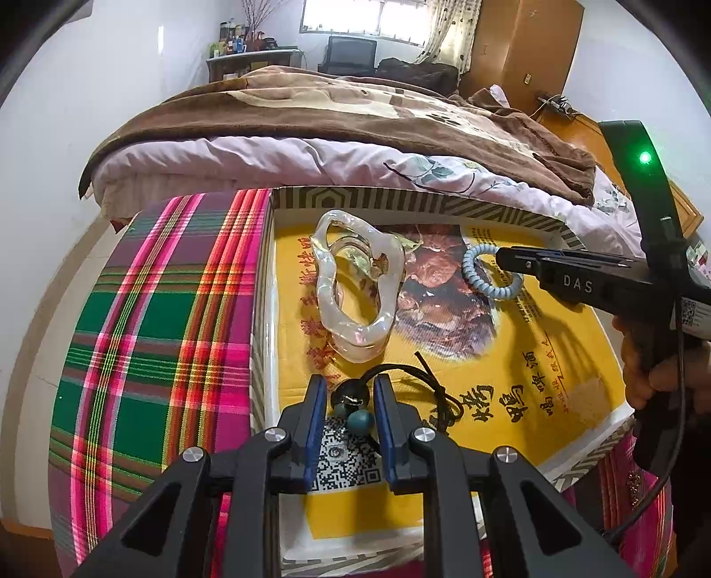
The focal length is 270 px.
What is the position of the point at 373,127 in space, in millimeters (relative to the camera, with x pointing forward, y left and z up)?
(543, -51, 437)

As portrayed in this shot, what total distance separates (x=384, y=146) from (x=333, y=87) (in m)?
0.53

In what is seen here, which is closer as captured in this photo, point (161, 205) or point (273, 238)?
point (273, 238)

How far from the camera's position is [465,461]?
6.7 cm

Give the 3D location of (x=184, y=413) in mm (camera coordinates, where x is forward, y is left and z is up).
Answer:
(118, 89, -54)

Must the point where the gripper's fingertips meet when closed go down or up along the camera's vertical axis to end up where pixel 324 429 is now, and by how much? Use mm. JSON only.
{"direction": "down", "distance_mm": 23}

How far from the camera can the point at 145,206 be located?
1.417 ft

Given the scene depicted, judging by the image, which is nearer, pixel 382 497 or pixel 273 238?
pixel 382 497

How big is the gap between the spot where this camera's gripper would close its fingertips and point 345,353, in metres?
0.02

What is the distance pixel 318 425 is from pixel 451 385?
8.9 cm

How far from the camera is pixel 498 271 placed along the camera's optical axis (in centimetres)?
21.0

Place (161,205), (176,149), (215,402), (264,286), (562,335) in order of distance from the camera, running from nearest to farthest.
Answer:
1. (215,402)
2. (264,286)
3. (562,335)
4. (161,205)
5. (176,149)

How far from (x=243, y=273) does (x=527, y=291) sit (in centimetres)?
22.8

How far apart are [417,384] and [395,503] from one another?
65mm

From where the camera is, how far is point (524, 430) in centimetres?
13.1

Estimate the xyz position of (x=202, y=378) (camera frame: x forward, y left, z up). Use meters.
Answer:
(0.132, 0.083, -0.037)

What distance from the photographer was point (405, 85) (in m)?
1.27

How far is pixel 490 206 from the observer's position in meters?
0.23

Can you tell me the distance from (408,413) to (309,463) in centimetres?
4.0

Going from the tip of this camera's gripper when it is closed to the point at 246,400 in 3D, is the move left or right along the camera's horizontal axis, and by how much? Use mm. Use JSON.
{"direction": "left", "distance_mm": 55}

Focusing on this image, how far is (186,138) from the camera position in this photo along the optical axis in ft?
1.30

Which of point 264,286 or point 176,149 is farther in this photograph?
point 176,149

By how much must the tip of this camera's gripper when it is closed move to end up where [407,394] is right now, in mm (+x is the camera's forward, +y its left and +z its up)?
(8, -30, -9)

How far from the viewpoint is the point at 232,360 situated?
0.14 metres

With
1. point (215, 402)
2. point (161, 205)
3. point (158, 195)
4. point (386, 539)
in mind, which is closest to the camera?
point (386, 539)

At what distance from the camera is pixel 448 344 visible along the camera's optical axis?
0.16 m

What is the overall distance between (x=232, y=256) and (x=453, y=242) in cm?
18.4
